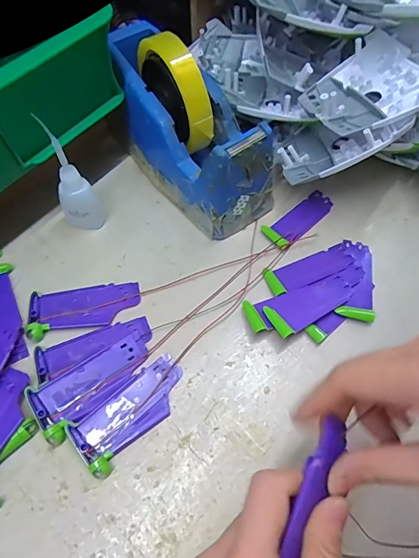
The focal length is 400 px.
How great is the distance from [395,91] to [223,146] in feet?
0.548

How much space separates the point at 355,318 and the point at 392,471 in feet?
0.534

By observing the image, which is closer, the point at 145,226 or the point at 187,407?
the point at 187,407

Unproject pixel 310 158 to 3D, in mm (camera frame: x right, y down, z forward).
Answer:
(93, -111, 367)

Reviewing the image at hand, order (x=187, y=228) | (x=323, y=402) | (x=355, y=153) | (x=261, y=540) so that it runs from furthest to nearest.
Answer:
(x=187, y=228), (x=355, y=153), (x=323, y=402), (x=261, y=540)

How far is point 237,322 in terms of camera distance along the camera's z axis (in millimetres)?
328

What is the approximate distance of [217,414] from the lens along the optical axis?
295mm

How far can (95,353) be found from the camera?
307 mm

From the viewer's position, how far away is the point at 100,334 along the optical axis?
319 mm

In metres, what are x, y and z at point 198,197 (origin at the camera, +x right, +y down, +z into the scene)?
(-0.010, -0.071, 0.347)

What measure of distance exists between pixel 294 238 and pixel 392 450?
0.718ft

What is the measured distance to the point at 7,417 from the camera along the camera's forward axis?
0.279 meters

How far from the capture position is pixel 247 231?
0.375 m

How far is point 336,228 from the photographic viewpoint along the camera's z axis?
374 millimetres

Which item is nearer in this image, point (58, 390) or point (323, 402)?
point (323, 402)

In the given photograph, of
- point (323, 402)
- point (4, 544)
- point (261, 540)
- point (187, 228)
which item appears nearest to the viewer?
point (261, 540)

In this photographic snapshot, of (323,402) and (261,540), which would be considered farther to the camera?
(323,402)

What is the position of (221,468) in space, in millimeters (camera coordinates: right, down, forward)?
(8, 132, 278)

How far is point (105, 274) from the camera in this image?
0.352m

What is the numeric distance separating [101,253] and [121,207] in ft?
0.175

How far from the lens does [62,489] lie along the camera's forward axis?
0.269 m

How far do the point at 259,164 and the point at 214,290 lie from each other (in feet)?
0.368

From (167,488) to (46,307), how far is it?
170 millimetres
